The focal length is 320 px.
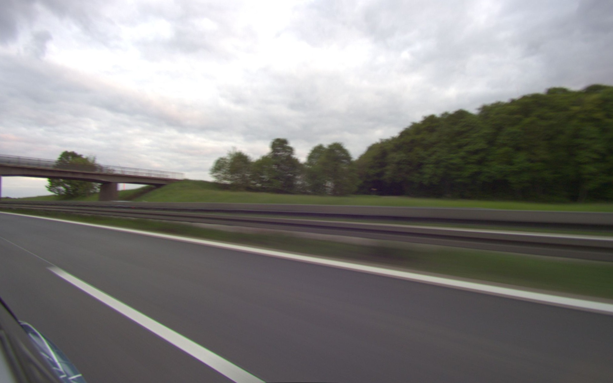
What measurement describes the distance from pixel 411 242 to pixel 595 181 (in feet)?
318

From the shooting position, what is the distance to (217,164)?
66.3m

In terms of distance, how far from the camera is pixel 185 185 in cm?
6062

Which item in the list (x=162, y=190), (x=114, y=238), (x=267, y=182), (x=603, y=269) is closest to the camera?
(x=603, y=269)

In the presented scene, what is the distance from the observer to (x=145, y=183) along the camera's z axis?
57647mm

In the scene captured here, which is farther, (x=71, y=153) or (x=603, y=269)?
(x=71, y=153)

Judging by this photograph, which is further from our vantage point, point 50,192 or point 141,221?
point 50,192

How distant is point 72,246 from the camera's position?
9.55 metres

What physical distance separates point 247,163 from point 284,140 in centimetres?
1247

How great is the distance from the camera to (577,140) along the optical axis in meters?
78.6

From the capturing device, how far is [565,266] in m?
5.76

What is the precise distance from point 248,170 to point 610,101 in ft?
299

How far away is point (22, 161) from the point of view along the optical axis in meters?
44.9

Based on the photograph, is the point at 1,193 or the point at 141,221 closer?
the point at 141,221

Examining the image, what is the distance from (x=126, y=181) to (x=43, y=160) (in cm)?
1162

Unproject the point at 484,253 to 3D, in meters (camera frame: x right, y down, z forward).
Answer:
(3.98, 1.33, 6.94)

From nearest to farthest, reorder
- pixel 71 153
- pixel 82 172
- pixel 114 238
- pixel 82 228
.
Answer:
pixel 114 238 < pixel 82 228 < pixel 82 172 < pixel 71 153

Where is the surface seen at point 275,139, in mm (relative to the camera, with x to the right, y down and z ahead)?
(-6268, -11772, 76401)

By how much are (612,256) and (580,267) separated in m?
1.12

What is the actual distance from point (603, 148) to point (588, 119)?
25.1 ft

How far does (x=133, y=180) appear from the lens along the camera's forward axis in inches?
2212

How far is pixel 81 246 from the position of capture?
382 inches

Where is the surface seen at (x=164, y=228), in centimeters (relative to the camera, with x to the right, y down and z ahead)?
(-614, 167, 1428)
